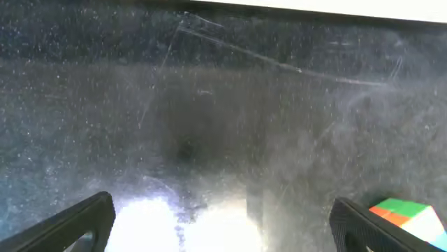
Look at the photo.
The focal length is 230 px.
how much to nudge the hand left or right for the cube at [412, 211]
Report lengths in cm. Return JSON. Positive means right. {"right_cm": 18.8}
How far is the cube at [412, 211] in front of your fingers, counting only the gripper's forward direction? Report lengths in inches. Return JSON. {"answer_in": 3.6}
